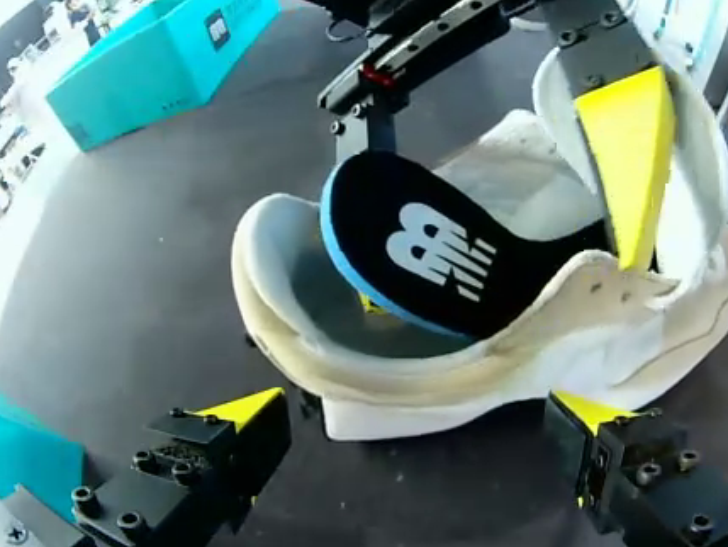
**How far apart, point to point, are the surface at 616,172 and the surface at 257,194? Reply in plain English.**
A string stretched from the surface at 616,172 to the surface at 257,194 would measure 27.2 centimeters.

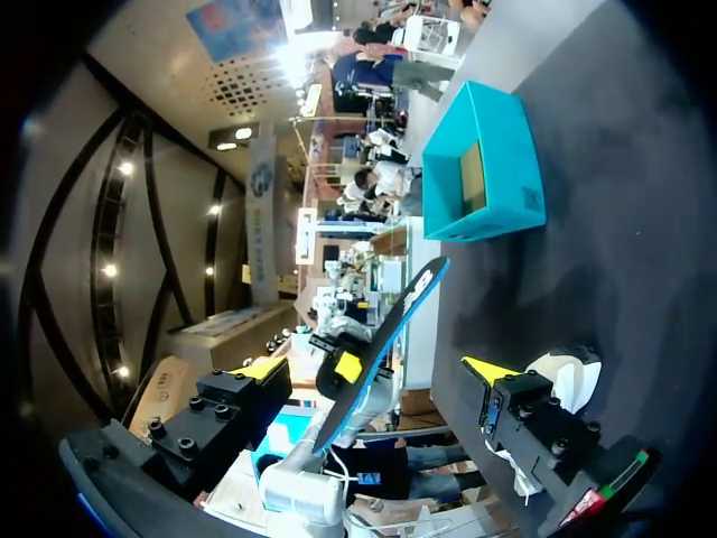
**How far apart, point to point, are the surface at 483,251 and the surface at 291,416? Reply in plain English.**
A string stretched from the surface at 483,251 to the surface at 291,416 would measure 146.9 centimeters.

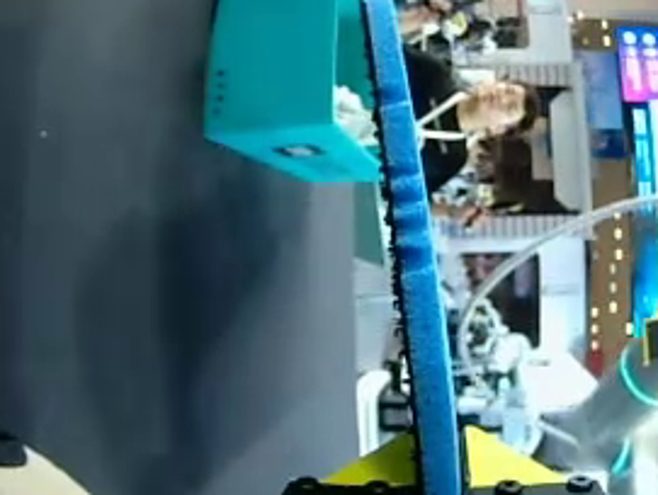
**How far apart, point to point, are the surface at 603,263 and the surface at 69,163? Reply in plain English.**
A string stretched from the surface at 603,263 to the surface at 69,163 would measure 673.1 centimeters.

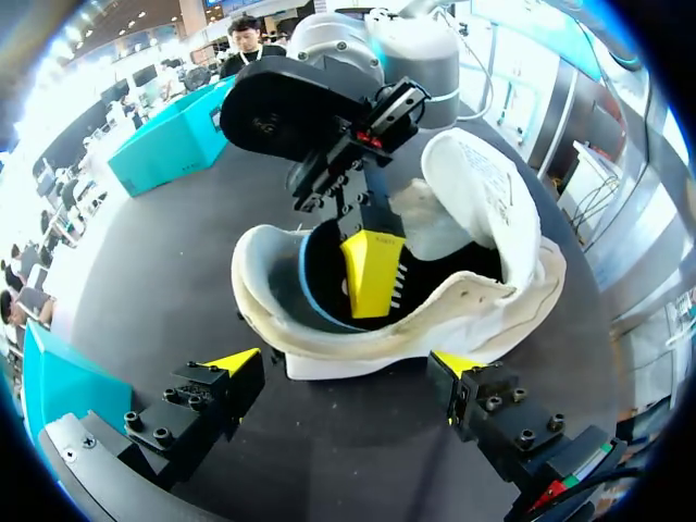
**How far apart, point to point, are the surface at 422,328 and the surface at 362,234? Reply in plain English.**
A string stretched from the surface at 422,328 to the surface at 362,234 would measure 5.5 centimeters.

